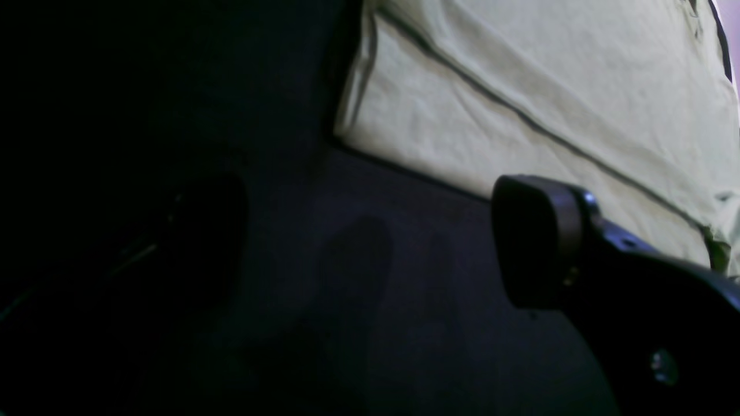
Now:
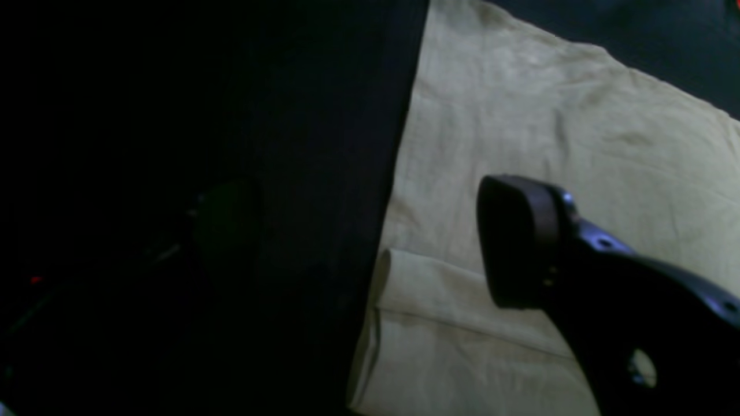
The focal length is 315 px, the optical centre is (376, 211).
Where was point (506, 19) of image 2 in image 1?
out of view
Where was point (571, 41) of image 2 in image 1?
out of view
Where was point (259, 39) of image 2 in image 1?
out of view
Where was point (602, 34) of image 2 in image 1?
out of view
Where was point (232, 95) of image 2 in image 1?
out of view
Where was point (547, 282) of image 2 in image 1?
on the gripper
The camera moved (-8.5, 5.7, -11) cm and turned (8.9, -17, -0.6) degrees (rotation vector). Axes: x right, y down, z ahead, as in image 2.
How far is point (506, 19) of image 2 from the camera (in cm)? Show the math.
Match in image 1: out of view, so can't triangulate
Depth by eye ≈ 28.7 cm
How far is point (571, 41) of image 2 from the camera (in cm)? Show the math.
Match in image 1: out of view, so can't triangulate
Depth by eye ≈ 29.6 cm
